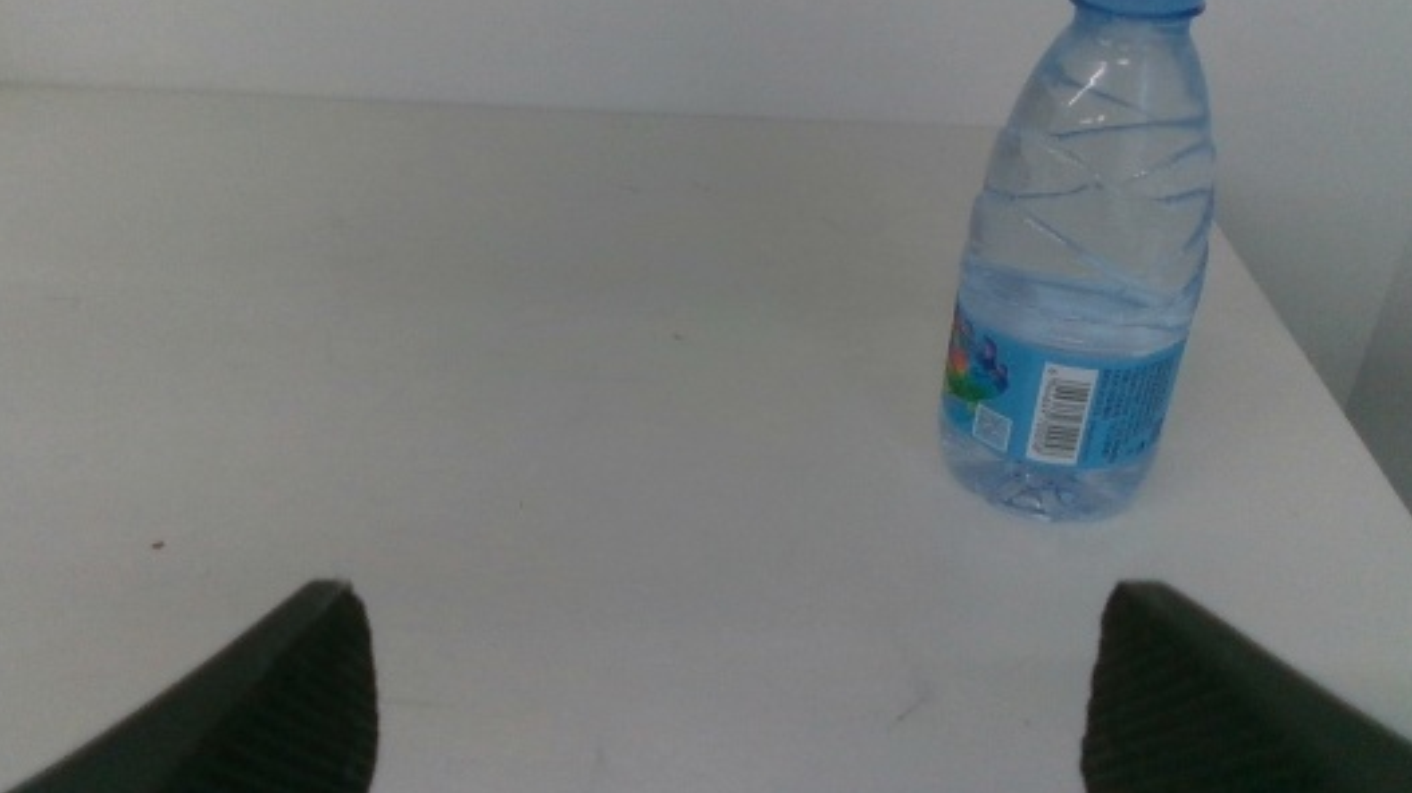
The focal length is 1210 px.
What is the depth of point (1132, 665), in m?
0.108
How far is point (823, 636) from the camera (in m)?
0.326
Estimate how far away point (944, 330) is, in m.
0.459
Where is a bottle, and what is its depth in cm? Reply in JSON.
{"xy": [1083, 261], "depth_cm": 32.2}
